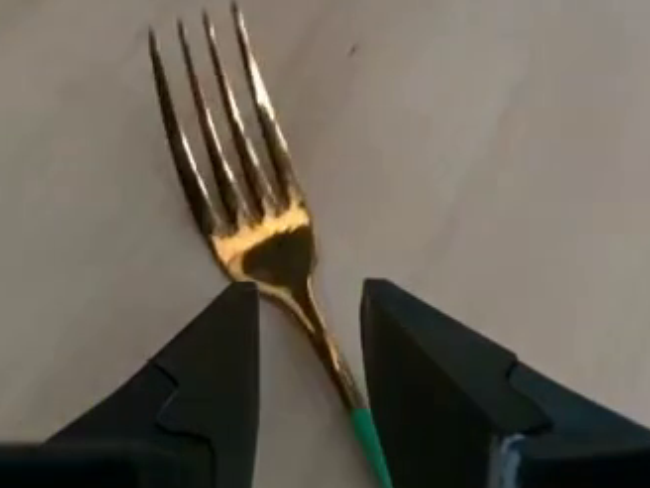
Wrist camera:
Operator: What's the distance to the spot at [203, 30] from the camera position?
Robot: 13.2 centimeters
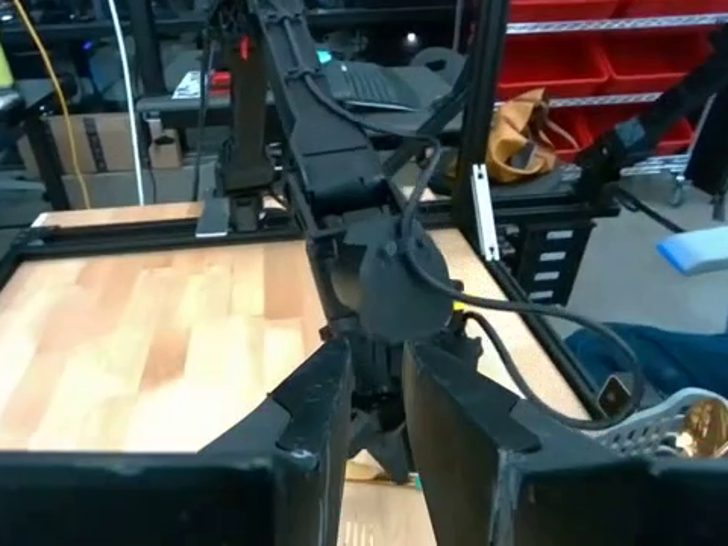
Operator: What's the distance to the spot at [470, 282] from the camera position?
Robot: 72.1 centimeters
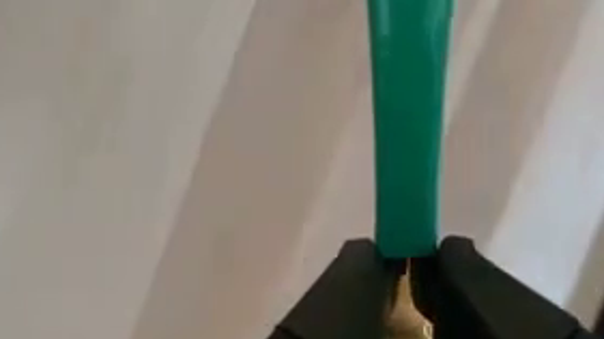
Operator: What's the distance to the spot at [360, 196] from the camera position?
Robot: 25.9 centimeters
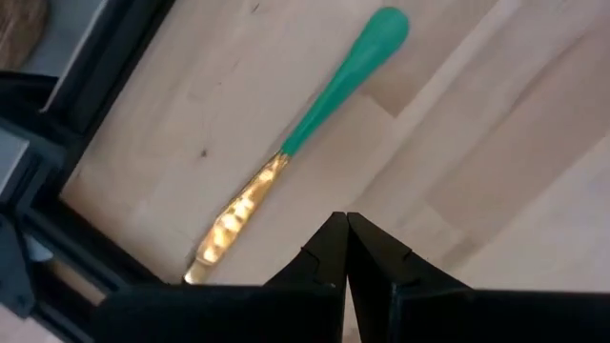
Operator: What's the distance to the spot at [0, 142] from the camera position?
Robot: 18.8 centimeters
